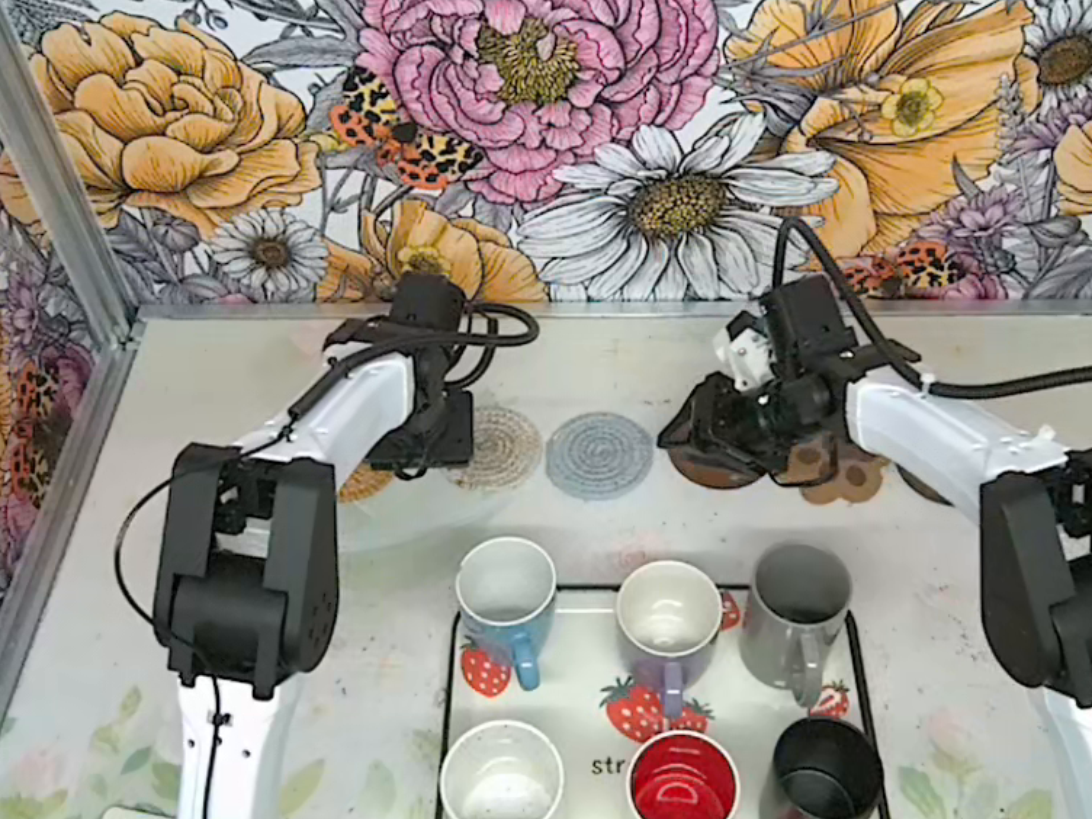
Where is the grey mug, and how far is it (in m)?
(800, 587), 0.908 m
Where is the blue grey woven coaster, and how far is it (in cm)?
(591, 455), 110.9 cm
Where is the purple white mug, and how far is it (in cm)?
(671, 609), 93.1 cm
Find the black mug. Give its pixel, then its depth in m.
(829, 771), 0.880 m
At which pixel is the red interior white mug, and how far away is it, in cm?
(683, 787), 87.1 cm
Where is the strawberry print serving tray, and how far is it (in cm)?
(609, 736), 92.5 cm
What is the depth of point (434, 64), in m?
1.05
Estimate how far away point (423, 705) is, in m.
0.94
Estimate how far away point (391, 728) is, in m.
0.93
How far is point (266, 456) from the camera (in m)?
0.66
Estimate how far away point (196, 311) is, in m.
1.29
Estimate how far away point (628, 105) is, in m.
1.09
